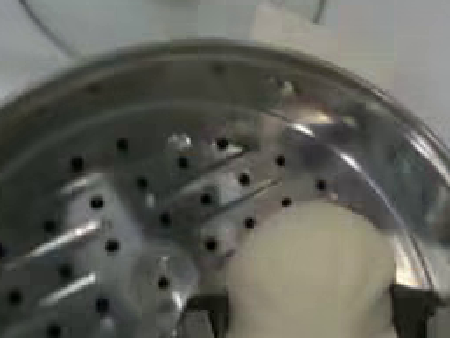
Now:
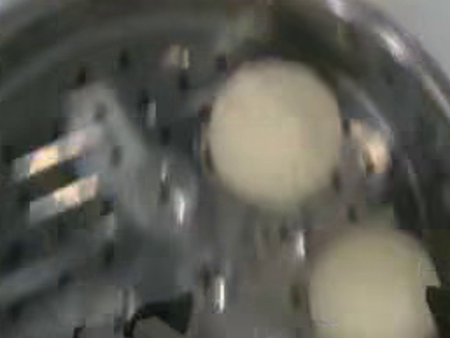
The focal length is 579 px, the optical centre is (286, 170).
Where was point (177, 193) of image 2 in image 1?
[176, 281]
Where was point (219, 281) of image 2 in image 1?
out of view
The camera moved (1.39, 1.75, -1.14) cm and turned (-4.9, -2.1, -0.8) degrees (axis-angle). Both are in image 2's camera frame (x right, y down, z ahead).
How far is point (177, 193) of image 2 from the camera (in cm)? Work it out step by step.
Same point in image 1: (176, 281)
Lens distortion: small
Without the rotation = (176, 281) rotated by (4.9, 2.1, 0.8) degrees = (198, 228)
Shift in y = 228 - 193 = 35 px
Pixels from centre = 228 - 170 = 58 px
Depth = (focal length · move down - pixels from centre · move ahead) / shift = (579 · 1.75 - 58 · (-1.14)) / 35 = (1013.25 - (-66.12)) / 35 = 1079.37 / 35 = 30.8 cm
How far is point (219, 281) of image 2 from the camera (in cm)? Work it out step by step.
Same point in image 1: out of view, so can't triangulate
Estimated depth ≈ 31.0 cm
